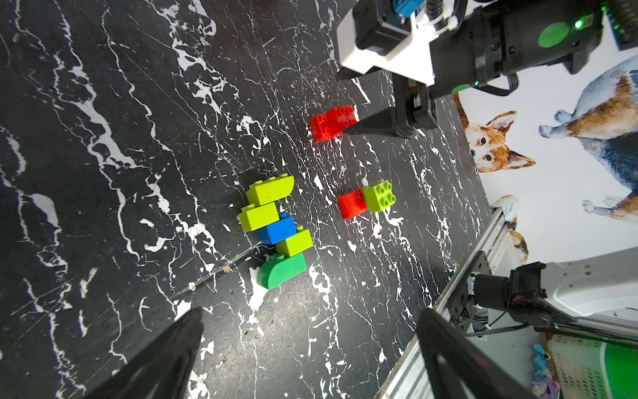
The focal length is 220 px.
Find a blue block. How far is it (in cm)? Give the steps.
Position in the image: (280, 230)
Edge pixels: (259, 237), (293, 221)
Size in pixels = √((293 - 259)² + (237 - 221)²) = 38 px
Actual size ≈ 3.9 cm
Distance from the camera = focal length × actual size / size in pixels = 220 × 3.9 / 38 = 22.6 cm
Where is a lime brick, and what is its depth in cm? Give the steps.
Position in the image: (271, 190)
Edge pixels: (247, 197), (294, 182)
Size in pixels = √((294 - 247)² + (197 - 182)²) = 49 px
Actual size ≈ 5.2 cm
Distance from the camera = focal length × actual size / size in pixels = 220 × 5.2 / 49 = 23.3 cm
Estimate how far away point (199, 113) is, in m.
0.234
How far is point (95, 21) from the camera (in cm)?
19.7
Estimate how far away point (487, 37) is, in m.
0.173
